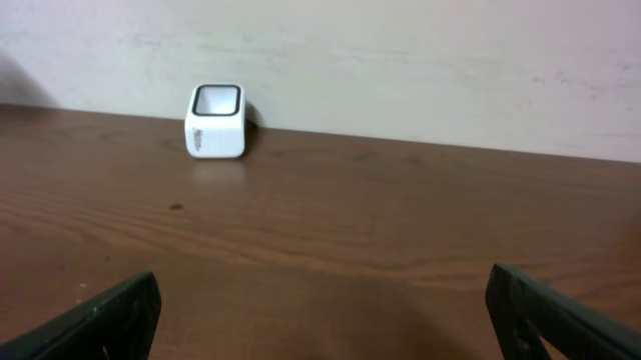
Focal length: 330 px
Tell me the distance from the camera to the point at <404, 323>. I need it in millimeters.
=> 272
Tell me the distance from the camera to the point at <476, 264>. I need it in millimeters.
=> 334
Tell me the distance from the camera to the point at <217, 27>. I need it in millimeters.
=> 531
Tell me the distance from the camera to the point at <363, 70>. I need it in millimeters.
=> 535
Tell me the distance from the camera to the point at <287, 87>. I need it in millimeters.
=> 567
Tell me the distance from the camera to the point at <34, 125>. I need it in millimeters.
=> 579
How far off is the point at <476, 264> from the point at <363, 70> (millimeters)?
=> 346
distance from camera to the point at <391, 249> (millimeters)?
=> 347
